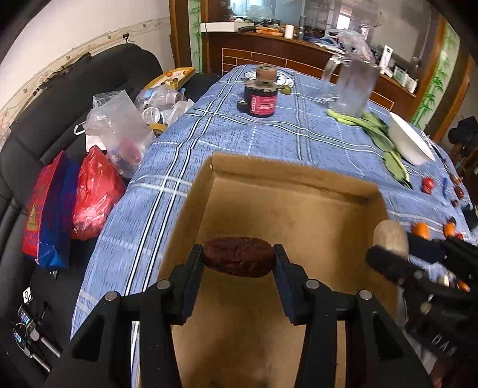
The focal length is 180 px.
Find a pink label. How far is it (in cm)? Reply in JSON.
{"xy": [263, 99], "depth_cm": 25.9}
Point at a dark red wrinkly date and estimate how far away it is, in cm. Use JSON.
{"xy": [238, 260], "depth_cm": 10.1}
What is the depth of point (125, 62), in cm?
62.3
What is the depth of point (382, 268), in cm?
9.3
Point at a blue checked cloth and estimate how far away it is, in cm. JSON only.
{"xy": [269, 137], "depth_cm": 25.2}
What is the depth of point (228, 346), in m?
0.118
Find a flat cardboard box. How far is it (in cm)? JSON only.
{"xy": [286, 209], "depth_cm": 19.2}
